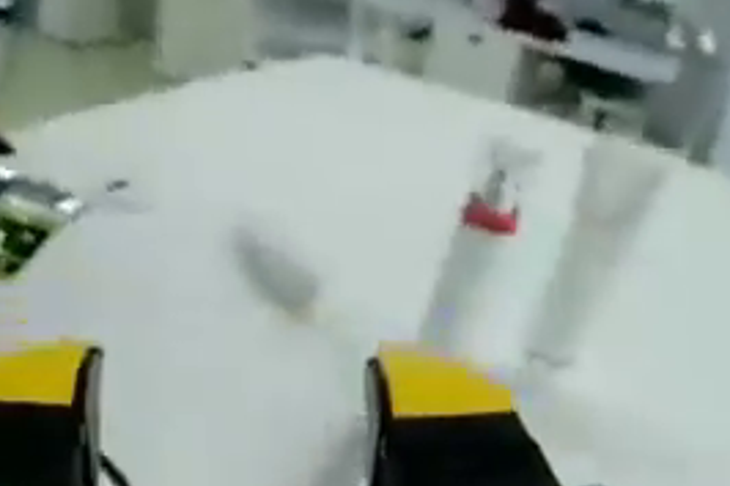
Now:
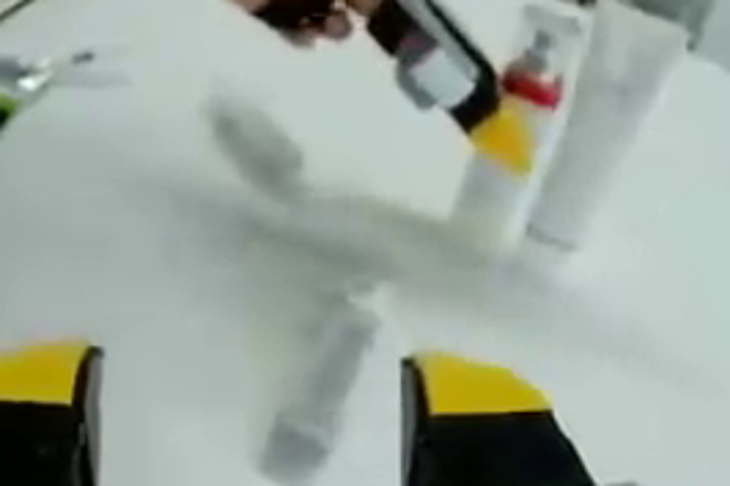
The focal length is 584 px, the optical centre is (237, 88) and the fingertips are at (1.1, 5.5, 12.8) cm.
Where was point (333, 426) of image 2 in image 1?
out of view
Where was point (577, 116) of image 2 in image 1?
[573, 241]
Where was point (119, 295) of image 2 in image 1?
[148, 401]
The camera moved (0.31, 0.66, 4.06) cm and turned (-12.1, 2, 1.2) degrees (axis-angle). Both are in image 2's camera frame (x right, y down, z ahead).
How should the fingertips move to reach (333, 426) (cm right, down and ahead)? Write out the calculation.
Same point in image 1: out of view, so can't triangulate
Estimated depth ≈ 21.4 cm
Right of the camera ≈ 4.0 cm
Down from the camera ≈ 14.3 cm
Offset = (right, down, depth) − fingertips = (4.0, 14.3, 21.4) − (1.1, 5.5, 12.8) = (2.9, 8.8, 8.6) cm
Would the fingertips close on that exact spot? no
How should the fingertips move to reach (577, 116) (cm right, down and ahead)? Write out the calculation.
Same point in image 1: (573, 241)
Lens distortion: too large to triangulate
Estimated depth ≈ 29.2 cm
Right of the camera ≈ 19.3 cm
Down from the camera ≈ 1.6 cm
Offset = (right, down, depth) − fingertips = (19.3, 1.6, 29.2) − (1.1, 5.5, 12.8) = (18.2, -3.9, 16.4) cm
Would the fingertips close on that exact spot? no
